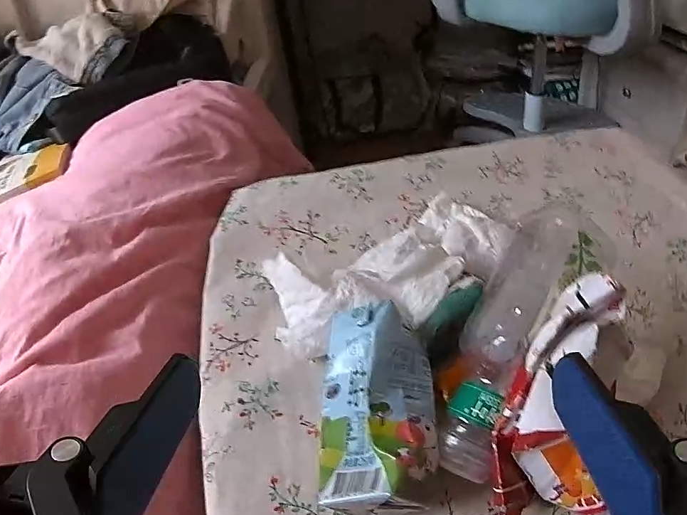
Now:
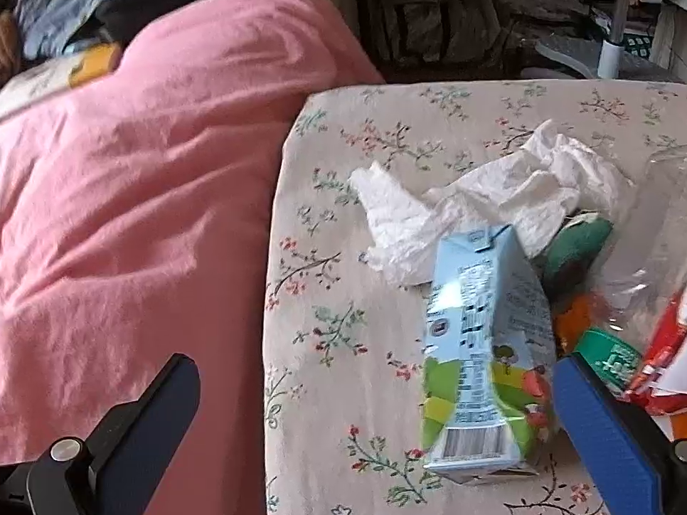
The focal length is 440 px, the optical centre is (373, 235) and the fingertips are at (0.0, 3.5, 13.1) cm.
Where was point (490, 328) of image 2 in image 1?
[368, 389]
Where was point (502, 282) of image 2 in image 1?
[379, 349]
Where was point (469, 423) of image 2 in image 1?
[354, 467]
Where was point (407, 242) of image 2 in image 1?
[308, 321]
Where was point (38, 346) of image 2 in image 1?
[16, 422]
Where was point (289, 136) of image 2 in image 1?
[215, 231]
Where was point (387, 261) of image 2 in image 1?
[293, 338]
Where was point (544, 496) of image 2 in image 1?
out of view
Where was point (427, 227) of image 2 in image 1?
[324, 307]
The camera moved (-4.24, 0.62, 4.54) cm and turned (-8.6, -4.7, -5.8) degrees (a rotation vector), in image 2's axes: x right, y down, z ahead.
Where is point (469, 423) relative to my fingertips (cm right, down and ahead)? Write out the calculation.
Match in image 1: (354, 467)
Lens distortion: too large to triangulate
Depth by eye ~ 16.7 cm
Right of the camera ~ 4.0 cm
Down from the camera ~ 7.8 cm
From the fingertips = (right, down, depth) - fingertips = (4.0, 7.8, 16.7) - (0.0, 3.5, 13.1) = (4.0, 4.3, 3.6) cm
Between the fingers? no
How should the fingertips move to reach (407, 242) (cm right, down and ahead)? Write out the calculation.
Match in image 1: (308, 321)
Lens distortion: small
Corrected for the turn = (308, 321) rotated by (8.6, 4.7, 5.8) degrees = (340, 249)
Shift in x = 340 - 407 = -67 px
Pixels from centre = 340 - 373 = -33 px
Depth = (focal length * move right - pixels from centre * move ahead) / shift = (440 * (-4.24) - (-33) * 4.54) / (-67) = (-1865.6 - (-149.82)) / (-67) = -1715.78 / (-67) = 25.6 cm
Right of the camera = (x - centre x) * depth / focal length = (407 - 373) * 25.6 / 440 = 2.0 cm
Down from the camera = (y - centre y) * depth / focal length = (242 - 235) * 25.6 / 440 = 0.4 cm
From the fingertips = (right, down, depth) - fingertips = (2.0, 0.4, 25.6) - (0.0, 3.5, 13.1) = (2.0, -3.1, 12.5) cm
Between the fingers? no
